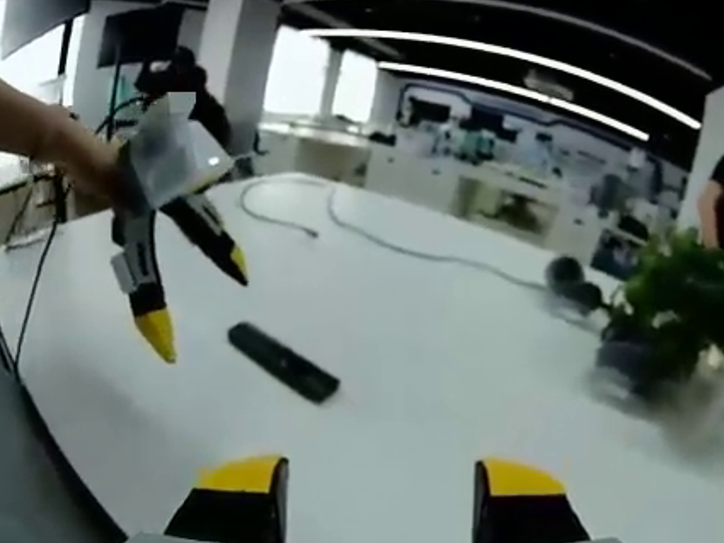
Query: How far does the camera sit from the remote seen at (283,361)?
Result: 37.6 cm
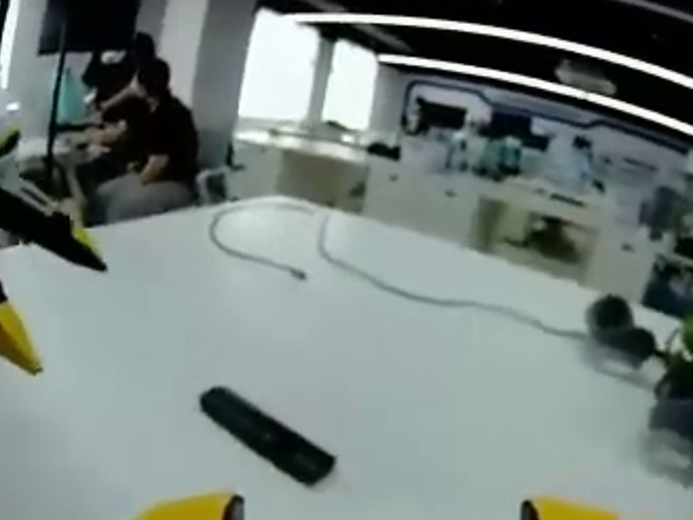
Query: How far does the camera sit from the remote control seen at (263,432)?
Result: 37.5 cm
